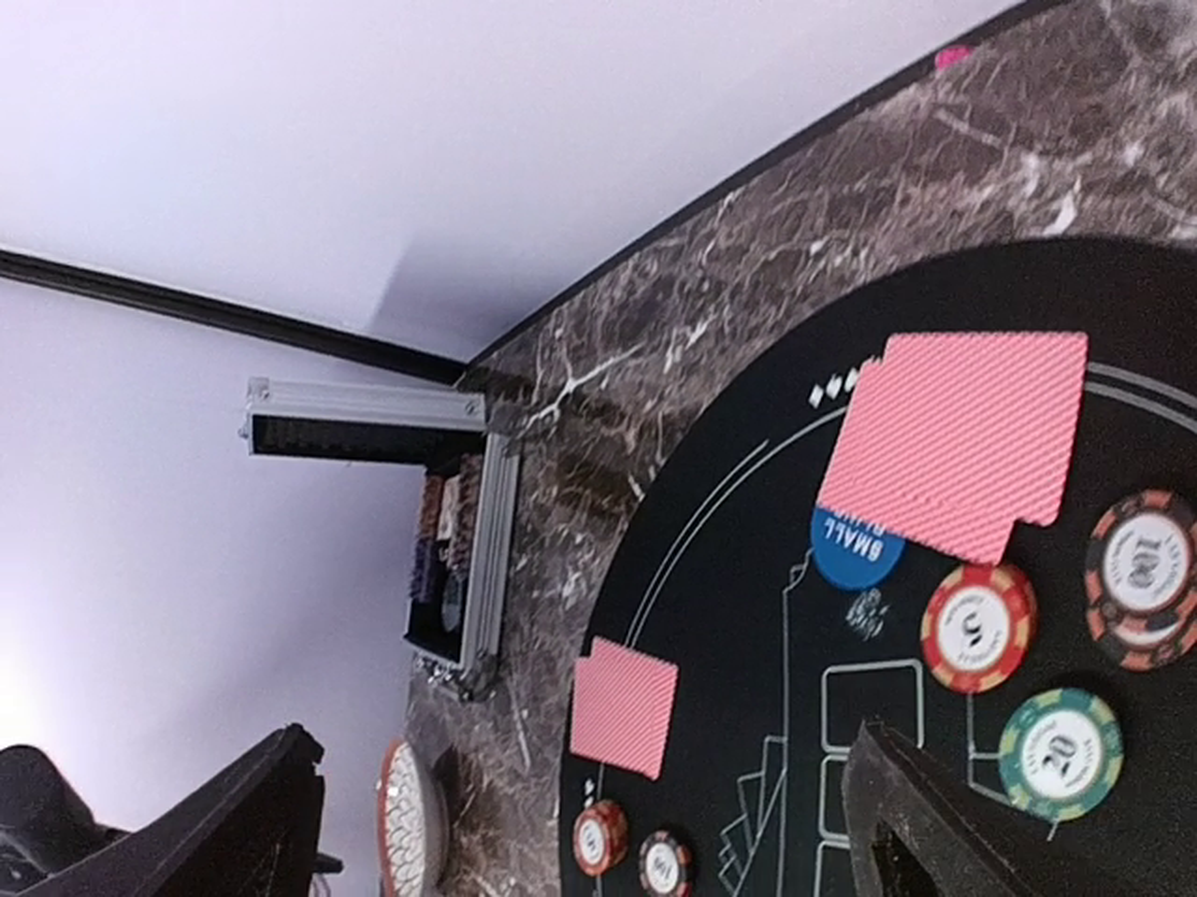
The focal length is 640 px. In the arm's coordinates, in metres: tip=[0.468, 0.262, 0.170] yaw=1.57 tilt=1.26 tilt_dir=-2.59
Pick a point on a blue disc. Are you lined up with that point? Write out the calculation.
Blue disc: pixel (857, 552)
Where the gripper would land, going straight down: (992, 728)
Gap right in the image ≈ -0.043 m
Gap up in the image ≈ 0.076 m
Image right, in the arm's axes = (cos(yaw), sin(yaw)) = (cos(1.57), sin(1.57)) = (0.001, 1.000)
Image up, in the arm's axes = (-sin(yaw), cos(yaw)) = (-1.000, 0.001)
Move = gap right * image right + gap up * image up = -0.043 * (0.001, 1.000) + 0.076 * (-1.000, 0.001) = (-0.076, -0.043) m
Target = tip + move = (0.468, 0.262) + (-0.076, -0.043) = (0.392, 0.219) m
Length of the move = sqrt((-0.076)^2 + (-0.043)^2) = 0.087 m
Lined up (within 0.02 m)? 0.087 >= 0.02, so no
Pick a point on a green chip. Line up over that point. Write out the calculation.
Green chip: pixel (1061, 739)
Where the gripper would land, going straight down: (992, 728)
Gap right in the image ≈ 0.026 m
Gap up in the image ≈ -0.008 m
Image right, in the arm's axes = (cos(yaw), sin(yaw)) = (cos(1.57), sin(1.57)) = (0.001, 1.000)
Image up, in the arm's axes = (-sin(yaw), cos(yaw)) = (-1.000, 0.001)
Move = gap right * image right + gap up * image up = 0.026 * (0.001, 1.000) + (-0.008) * (-1.000, 0.001) = (0.008, 0.026) m
Target = tip + move = (0.468, 0.262) + (0.008, 0.026) = (0.476, 0.288) m
Length of the move = sqrt(0.008^2 + 0.026^2) = 0.027 m
Already lined up (within 0.02 m)? 0.027 >= 0.02, so no
